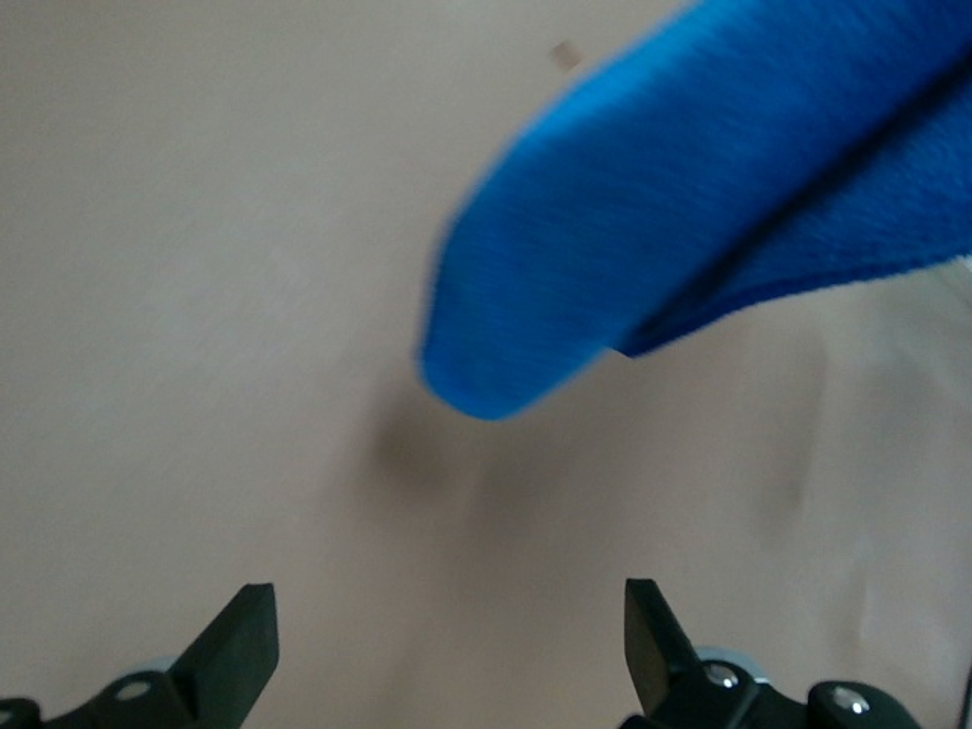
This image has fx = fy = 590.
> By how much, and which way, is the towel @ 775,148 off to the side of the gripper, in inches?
right: 4
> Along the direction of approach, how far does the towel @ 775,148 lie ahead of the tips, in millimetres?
27
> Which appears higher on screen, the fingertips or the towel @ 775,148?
the towel @ 775,148
